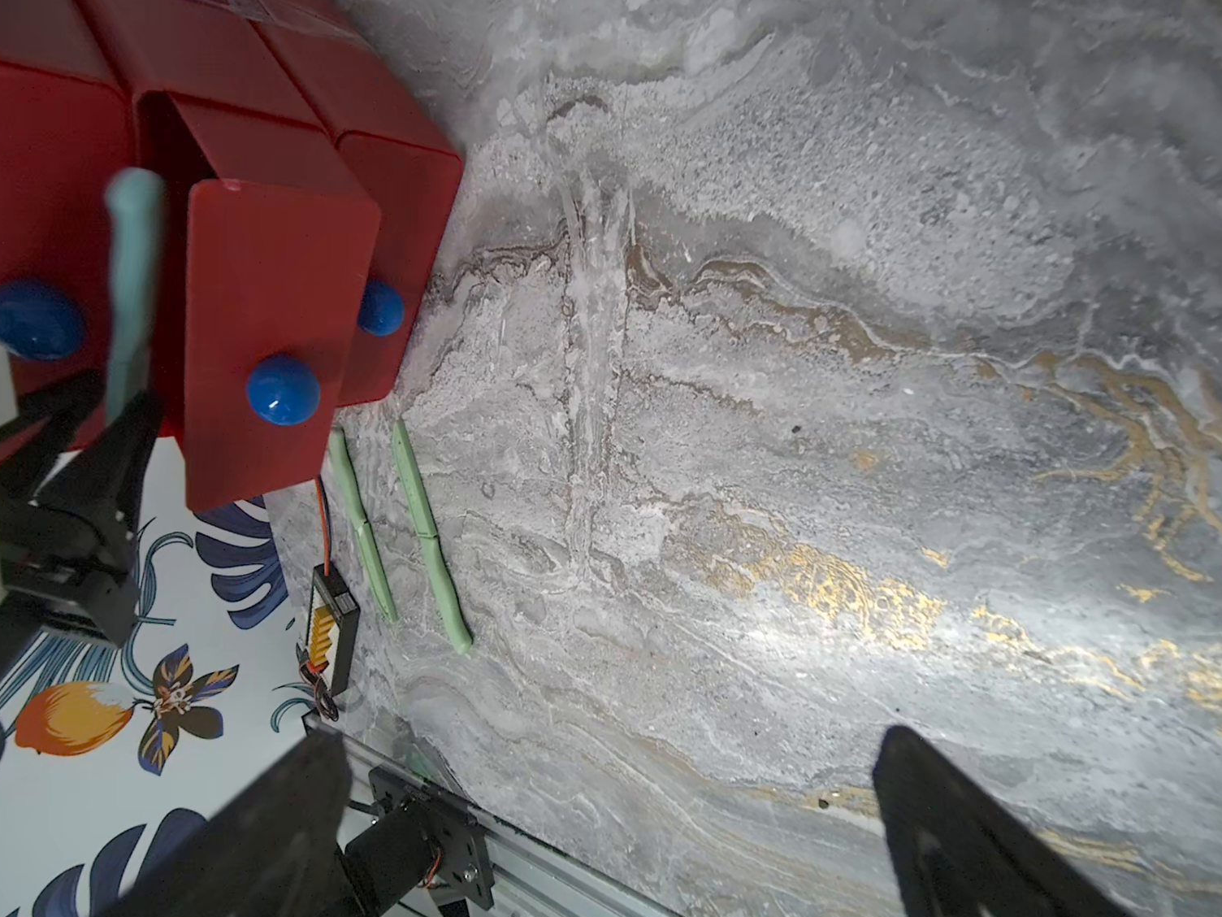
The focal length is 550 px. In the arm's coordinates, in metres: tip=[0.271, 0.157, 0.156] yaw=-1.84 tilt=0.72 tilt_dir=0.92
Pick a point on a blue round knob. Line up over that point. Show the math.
Blue round knob: at (29, 316)
Spot straight below the gripper: (867, 526)
Error right in the picture ≈ -0.271 m
Error up in the picture ≈ 0.072 m
Picture right, in the arm's axes = (cos(yaw), sin(yaw)) = (cos(-1.84), sin(-1.84)) = (-0.266, -0.964)
Picture up, in the arm's axes = (-sin(yaw), cos(yaw)) = (0.964, -0.266)
Move = error right · picture right + error up · picture up = -0.271 · (-0.266, -0.964) + 0.072 · (0.964, -0.266) = (0.141, 0.242) m
New position = tip + move = (0.271, 0.157) + (0.141, 0.242) = (0.412, 0.399) m
Length of the move = √(0.141² + 0.242²) = 0.280 m
Lined up before moving (within 0.02 m)? 0.280 ≥ 0.02, so no
